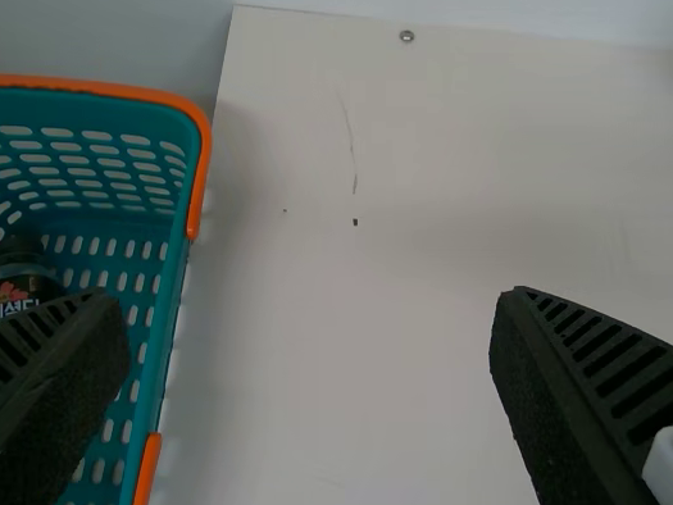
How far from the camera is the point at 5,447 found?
0.071 meters

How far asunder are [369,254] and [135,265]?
10.61 inches

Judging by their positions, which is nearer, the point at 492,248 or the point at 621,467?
the point at 621,467

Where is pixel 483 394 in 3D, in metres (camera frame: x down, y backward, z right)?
(0.104, -0.362, 0.108)

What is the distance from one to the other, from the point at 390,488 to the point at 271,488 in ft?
0.263

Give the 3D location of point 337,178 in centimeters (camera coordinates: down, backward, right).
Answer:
(-6.2, -42.4, 0.1)

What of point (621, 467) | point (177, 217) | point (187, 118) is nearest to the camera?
point (621, 467)

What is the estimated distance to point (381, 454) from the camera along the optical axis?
13.52 inches

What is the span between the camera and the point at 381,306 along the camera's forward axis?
1.258ft

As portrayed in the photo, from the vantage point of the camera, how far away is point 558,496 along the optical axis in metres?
0.080

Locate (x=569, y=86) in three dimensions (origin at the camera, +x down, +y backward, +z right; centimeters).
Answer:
(-15.9, -47.5, 22.4)

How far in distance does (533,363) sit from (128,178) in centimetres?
46.6

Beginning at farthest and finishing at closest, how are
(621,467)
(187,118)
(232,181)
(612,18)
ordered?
(612,18) → (232,181) → (187,118) → (621,467)

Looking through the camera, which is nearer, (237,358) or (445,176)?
(237,358)

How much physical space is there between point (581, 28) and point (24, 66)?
61.1 centimetres

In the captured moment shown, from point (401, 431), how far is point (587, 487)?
0.296 meters

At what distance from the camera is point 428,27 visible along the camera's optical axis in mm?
493

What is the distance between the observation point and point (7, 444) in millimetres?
71

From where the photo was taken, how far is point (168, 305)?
0.333 meters

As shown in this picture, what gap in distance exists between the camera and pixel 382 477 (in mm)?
338

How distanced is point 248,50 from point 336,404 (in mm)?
331

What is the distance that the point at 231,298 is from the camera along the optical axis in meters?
0.381

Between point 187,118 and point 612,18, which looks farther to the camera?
point 612,18
